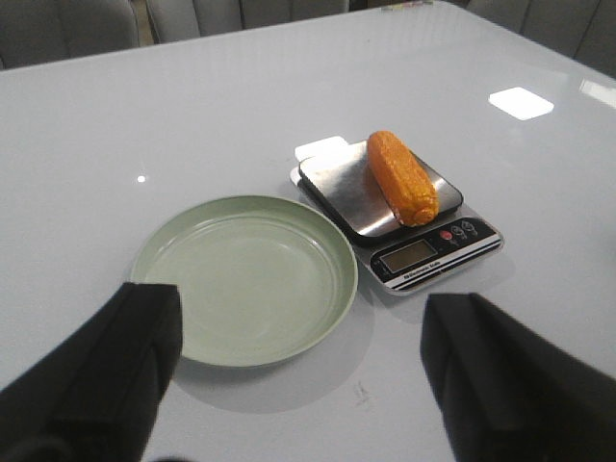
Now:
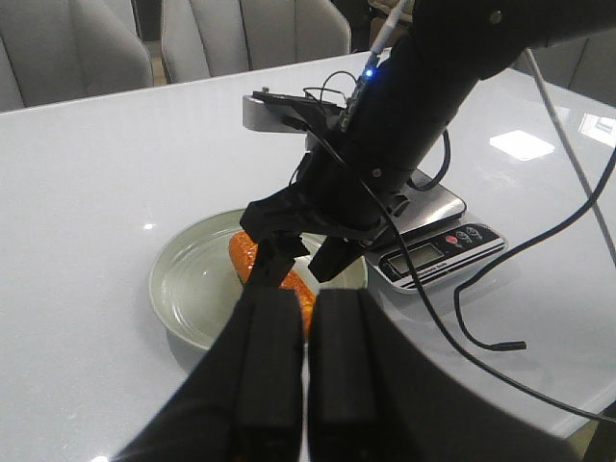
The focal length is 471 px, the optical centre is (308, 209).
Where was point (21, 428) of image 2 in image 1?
out of view
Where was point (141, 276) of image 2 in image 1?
[124, 271]
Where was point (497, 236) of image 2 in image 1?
[493, 231]
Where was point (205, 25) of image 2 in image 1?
out of view
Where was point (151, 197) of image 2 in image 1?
[136, 181]
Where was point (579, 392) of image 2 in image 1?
hidden
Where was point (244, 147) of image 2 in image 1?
[234, 124]
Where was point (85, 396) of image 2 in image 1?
hidden
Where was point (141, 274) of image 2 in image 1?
[124, 269]
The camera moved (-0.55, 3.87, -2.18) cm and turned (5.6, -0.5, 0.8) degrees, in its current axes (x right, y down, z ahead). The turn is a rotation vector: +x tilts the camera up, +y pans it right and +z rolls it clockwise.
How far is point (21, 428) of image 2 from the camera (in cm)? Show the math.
In image 1: out of view, so can't triangulate
Estimated depth ≈ 33.9 cm
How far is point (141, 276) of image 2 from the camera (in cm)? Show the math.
In image 1: (124, 271)
Lens distortion: small
Corrected for the turn = (124, 271) rotated by (-5.6, 0.5, -0.8) degrees = (127, 321)
Disparity in y = 321 − 276 = 45 px
Pixels from centre = 321 − 209 = 112 px
Depth = (focal length × move down − pixels from centre × move ahead) ÷ disparity = (471 × 3.87 − 112 × (-2.18)) ÷ 45 = (1822.77 − (-244.16)) ÷ 45 = 2066.93 ÷ 45 = 45.9 cm
